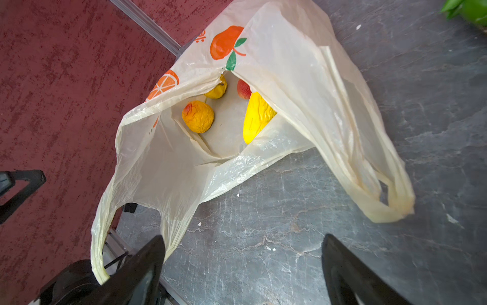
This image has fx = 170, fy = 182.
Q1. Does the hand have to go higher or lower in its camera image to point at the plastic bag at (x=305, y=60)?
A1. Up.

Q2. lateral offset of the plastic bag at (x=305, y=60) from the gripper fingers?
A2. Right 5.0 centimeters.

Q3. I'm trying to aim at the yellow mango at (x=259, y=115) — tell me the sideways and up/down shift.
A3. Right 2.7 centimeters; up 1.4 centimeters.

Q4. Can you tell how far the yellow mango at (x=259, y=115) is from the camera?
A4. About 26.4 centimeters.

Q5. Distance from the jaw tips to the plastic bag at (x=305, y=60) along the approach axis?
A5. About 8.7 centimeters.

